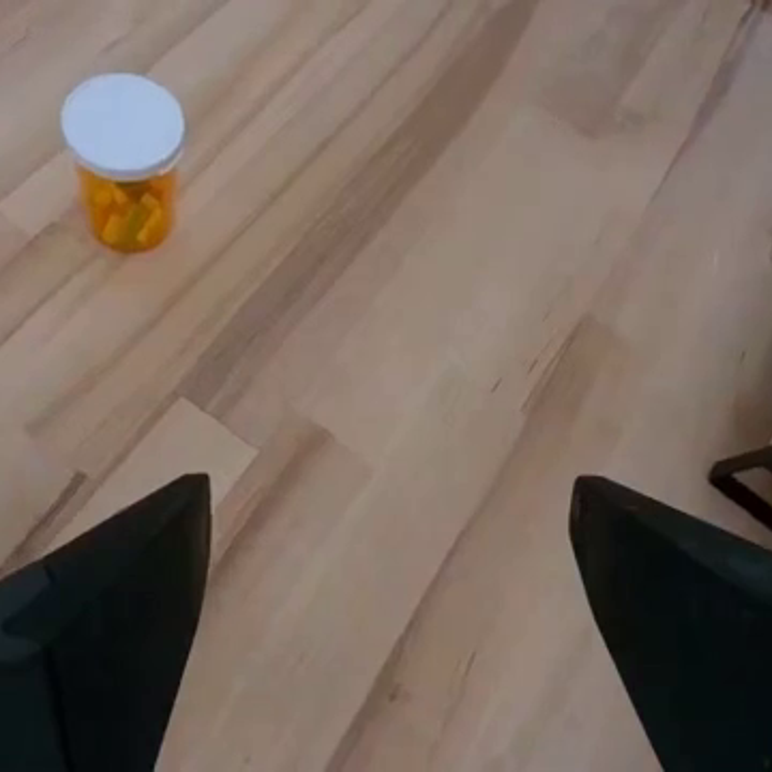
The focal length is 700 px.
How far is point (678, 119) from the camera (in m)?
0.432
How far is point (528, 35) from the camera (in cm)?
42.7
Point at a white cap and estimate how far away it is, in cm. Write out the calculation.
Location: (123, 114)
Endpoints: (63, 127), (183, 127)
Apparent size = 183 - 63 = 120 px
Actual size ~ 4.4 cm
Distance = focal length * actual size / apparent size = 700 * 4.4 / 120 = 25.7 cm
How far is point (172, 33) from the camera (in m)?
0.365
